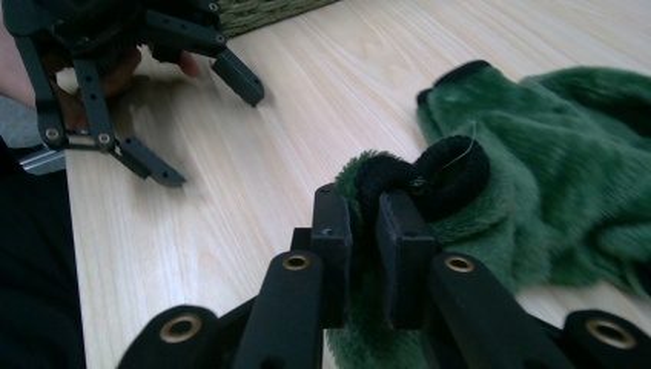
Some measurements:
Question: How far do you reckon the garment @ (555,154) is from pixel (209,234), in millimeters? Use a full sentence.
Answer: A straight line from the garment @ (555,154) to pixel (209,234) would be 186 millimeters long.

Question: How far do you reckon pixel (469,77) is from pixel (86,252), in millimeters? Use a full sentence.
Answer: A straight line from pixel (469,77) to pixel (86,252) would be 251 millimeters long.

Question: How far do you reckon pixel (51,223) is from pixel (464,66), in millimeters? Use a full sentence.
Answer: A straight line from pixel (51,223) to pixel (464,66) would be 358 millimeters long.

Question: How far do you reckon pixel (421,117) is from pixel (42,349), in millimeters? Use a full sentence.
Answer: A straight line from pixel (421,117) to pixel (42,349) would be 299 millimeters long.

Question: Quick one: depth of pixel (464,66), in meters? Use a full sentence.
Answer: Pixel (464,66) appears at a camera distance of 0.198 meters.

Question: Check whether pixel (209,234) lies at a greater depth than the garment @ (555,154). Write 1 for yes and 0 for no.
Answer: 1

